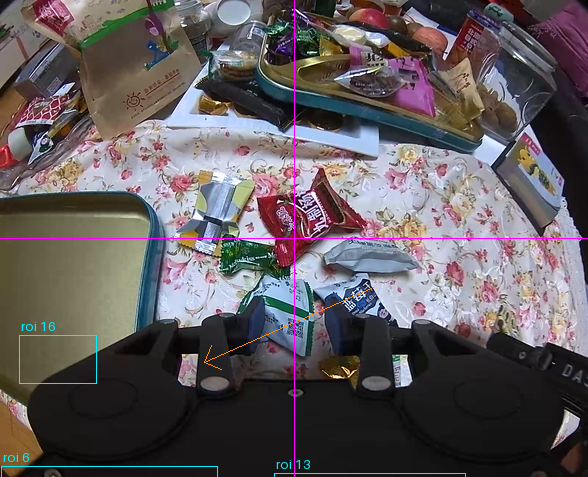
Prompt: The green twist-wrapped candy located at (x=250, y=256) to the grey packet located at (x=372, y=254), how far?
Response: 8.8 centimetres

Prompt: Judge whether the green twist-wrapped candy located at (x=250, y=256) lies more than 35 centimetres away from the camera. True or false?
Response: false

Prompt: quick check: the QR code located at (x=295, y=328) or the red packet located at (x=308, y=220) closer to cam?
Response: the QR code

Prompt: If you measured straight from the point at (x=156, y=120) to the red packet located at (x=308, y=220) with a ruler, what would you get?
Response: 20.7 centimetres

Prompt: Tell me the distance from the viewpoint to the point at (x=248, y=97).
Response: 24.9 centimetres

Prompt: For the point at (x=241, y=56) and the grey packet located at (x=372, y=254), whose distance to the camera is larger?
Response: the point at (x=241, y=56)

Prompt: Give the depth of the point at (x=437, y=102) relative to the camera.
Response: 26.3 centimetres

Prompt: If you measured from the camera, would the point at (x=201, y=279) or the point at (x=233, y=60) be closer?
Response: the point at (x=201, y=279)

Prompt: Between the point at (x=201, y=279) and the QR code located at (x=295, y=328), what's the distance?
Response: 8.6 centimetres

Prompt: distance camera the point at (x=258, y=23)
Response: 28.0 centimetres

